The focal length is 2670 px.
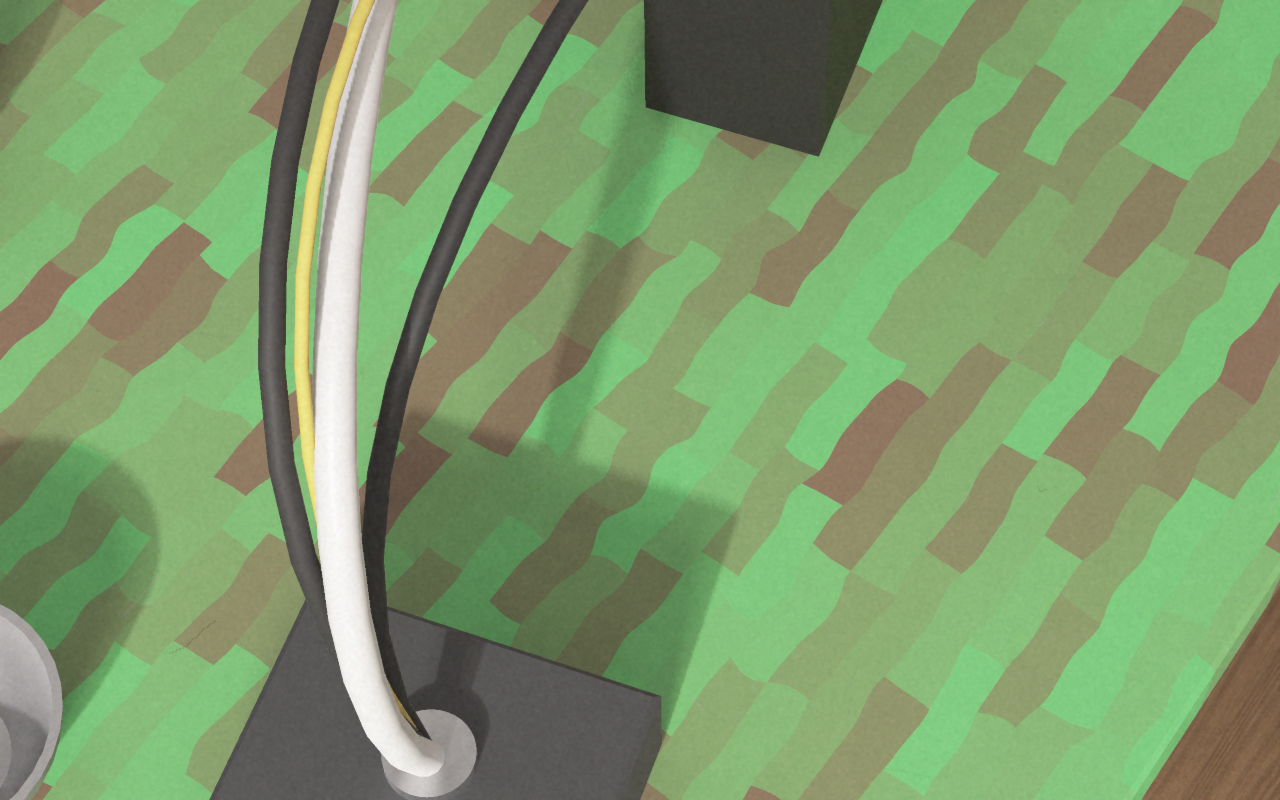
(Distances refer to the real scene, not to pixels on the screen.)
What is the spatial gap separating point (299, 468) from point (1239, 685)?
996 millimetres

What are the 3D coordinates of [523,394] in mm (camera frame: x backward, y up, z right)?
(-865, 2, -38)

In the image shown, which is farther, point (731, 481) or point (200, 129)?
point (200, 129)

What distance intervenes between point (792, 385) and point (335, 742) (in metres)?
0.20

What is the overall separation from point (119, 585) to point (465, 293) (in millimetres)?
150

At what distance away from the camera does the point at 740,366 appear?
0.87 meters

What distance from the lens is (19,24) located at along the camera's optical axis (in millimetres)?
947

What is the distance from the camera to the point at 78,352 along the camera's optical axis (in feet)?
2.87

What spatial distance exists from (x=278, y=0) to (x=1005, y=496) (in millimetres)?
319

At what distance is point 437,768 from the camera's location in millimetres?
748

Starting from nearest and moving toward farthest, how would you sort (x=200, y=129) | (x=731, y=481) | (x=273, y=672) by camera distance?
(x=273, y=672)
(x=731, y=481)
(x=200, y=129)

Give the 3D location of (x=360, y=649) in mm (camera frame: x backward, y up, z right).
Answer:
(-672, -63, -70)

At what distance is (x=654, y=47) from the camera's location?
893 mm

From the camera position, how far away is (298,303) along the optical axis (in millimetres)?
628

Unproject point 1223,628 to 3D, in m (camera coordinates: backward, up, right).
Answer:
(-0.819, -0.070, 0.179)

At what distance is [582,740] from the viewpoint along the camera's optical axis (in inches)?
29.92

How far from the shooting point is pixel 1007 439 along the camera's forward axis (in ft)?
2.80

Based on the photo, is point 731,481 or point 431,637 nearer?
point 431,637

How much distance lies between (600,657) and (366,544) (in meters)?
0.14

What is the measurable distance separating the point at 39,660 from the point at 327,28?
244 millimetres

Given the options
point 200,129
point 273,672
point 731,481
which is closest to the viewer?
point 273,672

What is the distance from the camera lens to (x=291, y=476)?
64.7cm

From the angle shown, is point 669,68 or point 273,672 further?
point 669,68
